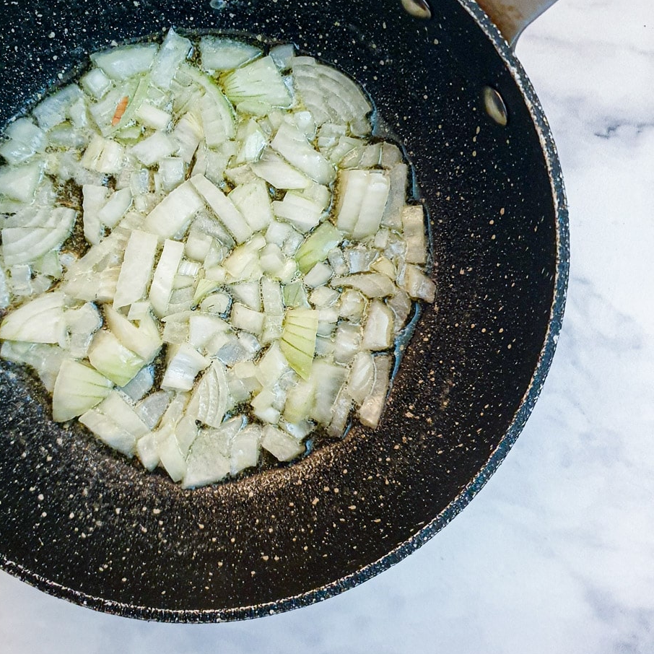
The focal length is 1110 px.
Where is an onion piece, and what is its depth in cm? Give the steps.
Pixel: (136, 268)
Edges: (124, 306), (147, 232)
Span in the image = sqrt((147 - 124)^2 + (306 - 232)^2) = 77 px
Physical span: about 2.8 cm
Depth = focal length * physical span / span in the image = 1110 * 2.8 / 77 = 40.4 cm
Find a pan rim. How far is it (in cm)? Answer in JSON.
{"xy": [337, 582], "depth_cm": 35.9}
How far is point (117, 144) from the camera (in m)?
0.408
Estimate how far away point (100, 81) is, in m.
0.412
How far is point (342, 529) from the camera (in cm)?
39.8
